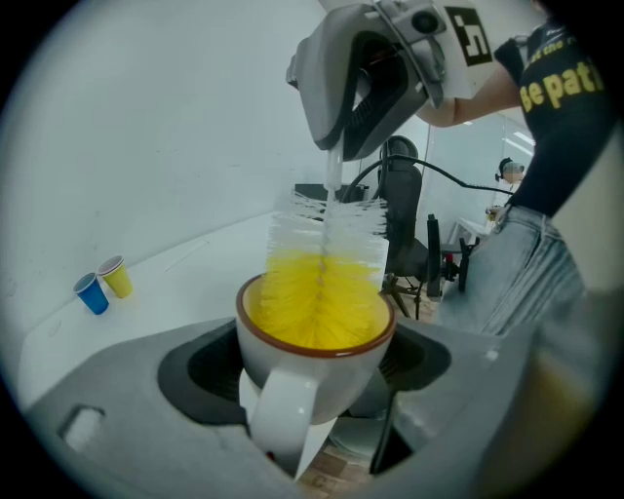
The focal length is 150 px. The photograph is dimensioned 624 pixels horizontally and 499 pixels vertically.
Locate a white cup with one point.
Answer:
(312, 375)

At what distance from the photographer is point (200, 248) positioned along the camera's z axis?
411 millimetres

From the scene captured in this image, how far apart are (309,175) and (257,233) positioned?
0.71m

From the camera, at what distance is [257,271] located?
0.35 meters

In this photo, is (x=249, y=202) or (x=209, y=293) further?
(x=249, y=202)

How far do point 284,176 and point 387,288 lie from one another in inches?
52.02

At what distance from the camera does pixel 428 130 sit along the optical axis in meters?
1.33

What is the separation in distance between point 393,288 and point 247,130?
1.60m

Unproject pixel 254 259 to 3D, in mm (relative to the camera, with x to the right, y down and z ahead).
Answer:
(-155, 34, 392)

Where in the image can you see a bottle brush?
(327, 264)

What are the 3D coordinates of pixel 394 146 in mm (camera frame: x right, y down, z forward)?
(460, -556, 654)

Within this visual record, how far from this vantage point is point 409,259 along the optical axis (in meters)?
0.95

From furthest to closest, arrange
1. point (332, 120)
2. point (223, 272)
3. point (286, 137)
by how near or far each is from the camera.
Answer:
point (286, 137)
point (223, 272)
point (332, 120)

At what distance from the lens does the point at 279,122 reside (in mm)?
626

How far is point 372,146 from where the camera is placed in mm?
78

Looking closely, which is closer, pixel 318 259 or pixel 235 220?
pixel 318 259

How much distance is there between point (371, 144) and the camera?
7.7cm

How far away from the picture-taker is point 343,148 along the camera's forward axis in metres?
0.08

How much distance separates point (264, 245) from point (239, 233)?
143 millimetres
